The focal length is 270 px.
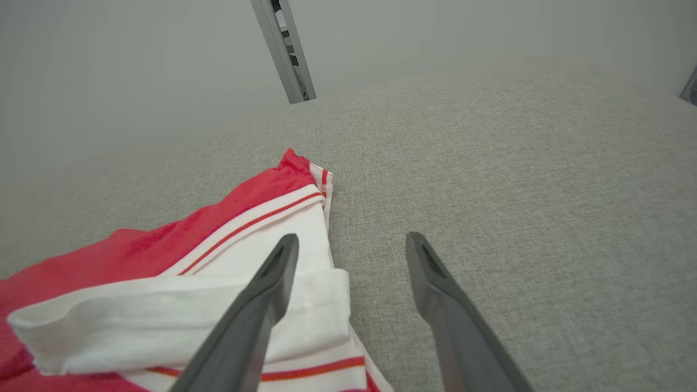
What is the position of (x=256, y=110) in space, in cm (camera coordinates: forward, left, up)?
(63.8, 21.8, 25.1)

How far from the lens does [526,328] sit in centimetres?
11.9

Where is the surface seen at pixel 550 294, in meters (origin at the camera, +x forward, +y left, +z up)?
(0.126, -0.097, -0.038)

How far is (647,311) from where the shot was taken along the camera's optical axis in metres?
0.11

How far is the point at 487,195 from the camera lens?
0.17m

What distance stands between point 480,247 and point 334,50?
570 mm

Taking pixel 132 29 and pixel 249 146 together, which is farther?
pixel 132 29

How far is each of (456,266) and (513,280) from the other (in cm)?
2.8

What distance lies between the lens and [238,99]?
617 millimetres

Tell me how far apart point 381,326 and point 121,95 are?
2.510ft

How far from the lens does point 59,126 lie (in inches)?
24.25

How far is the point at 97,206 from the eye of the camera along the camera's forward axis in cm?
25.9

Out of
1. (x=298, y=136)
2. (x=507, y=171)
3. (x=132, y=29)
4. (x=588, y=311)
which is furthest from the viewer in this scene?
(x=132, y=29)

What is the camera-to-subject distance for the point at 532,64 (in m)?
0.31

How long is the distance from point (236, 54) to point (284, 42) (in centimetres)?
10.3

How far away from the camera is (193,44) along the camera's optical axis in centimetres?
53.6

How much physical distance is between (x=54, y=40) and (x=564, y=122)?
2.824 ft

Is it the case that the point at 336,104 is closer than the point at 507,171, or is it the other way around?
the point at 507,171

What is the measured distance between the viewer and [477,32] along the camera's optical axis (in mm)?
550

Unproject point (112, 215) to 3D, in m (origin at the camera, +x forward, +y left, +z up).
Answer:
(0.240, 0.215, 0.001)

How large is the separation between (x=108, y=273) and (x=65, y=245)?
92 millimetres

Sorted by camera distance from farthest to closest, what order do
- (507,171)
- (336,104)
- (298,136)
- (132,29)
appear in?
(132,29)
(336,104)
(298,136)
(507,171)

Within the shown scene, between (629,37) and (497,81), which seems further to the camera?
(629,37)
